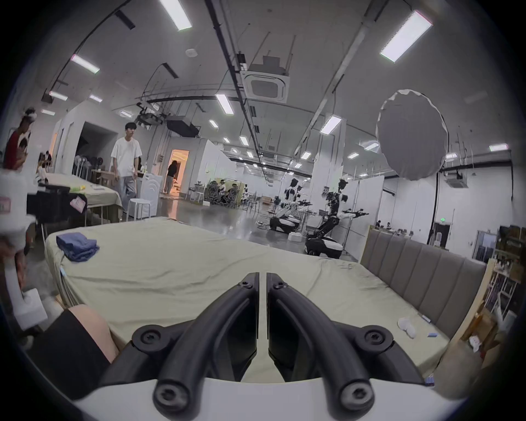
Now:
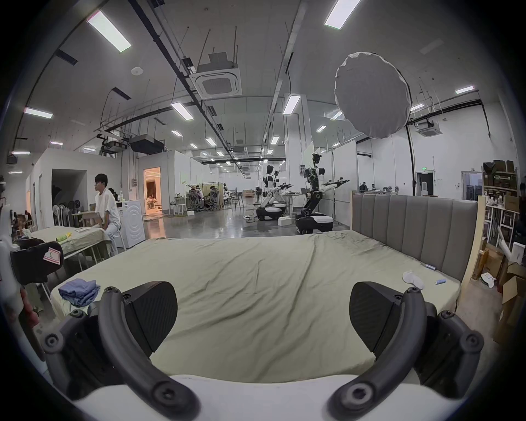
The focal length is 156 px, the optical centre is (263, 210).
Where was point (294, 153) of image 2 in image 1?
[321, 173]
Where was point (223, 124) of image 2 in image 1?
[260, 126]
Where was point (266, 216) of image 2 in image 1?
[278, 227]
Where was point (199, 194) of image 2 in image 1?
[219, 188]
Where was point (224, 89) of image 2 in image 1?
[270, 94]
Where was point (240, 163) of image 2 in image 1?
[266, 169]
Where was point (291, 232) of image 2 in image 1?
[298, 249]
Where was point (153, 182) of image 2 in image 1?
[178, 163]
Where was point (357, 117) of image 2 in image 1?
[393, 153]
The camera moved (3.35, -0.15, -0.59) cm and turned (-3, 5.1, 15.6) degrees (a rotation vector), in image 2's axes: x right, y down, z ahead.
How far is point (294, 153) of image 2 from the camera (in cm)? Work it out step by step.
In image 1: (321, 173)
Lens distortion: small
Corrected for the turn = (321, 173) rotated by (3, -5.1, -15.6) degrees = (294, 153)
Disparity in x = 294 - 294 = 0 px, too small to triangulate
Depth ~ 626.4 cm
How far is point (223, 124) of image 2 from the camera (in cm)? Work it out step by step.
In image 1: (260, 126)
Lens distortion: too large to triangulate
Depth ~ 795.4 cm
